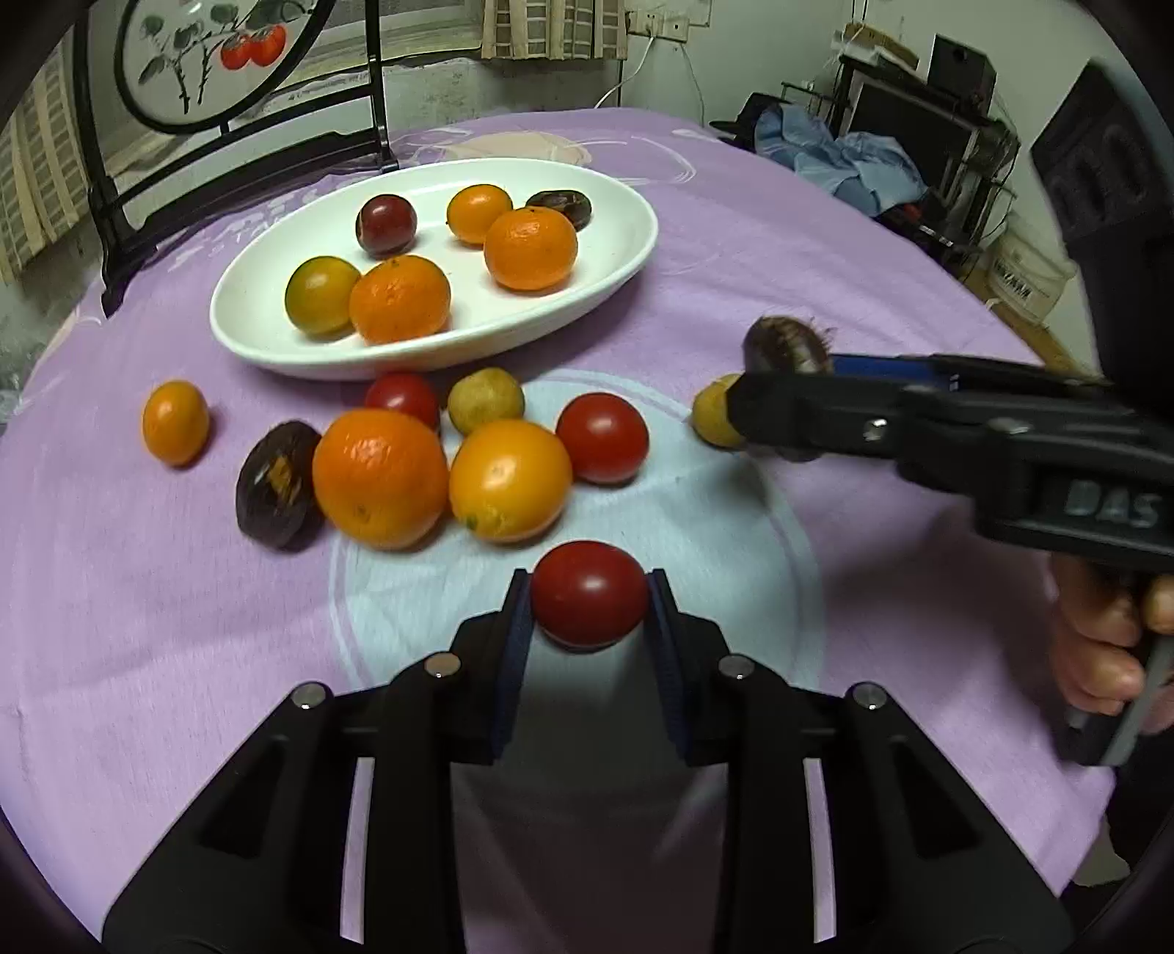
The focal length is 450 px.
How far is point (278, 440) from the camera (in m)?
0.116
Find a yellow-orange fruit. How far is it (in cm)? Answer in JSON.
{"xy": [509, 480], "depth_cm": 12.0}
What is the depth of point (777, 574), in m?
0.137
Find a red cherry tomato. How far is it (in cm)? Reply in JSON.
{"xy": [588, 595], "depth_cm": 10.5}
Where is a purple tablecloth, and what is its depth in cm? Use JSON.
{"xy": [734, 243], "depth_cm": 27.3}
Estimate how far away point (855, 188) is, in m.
0.735
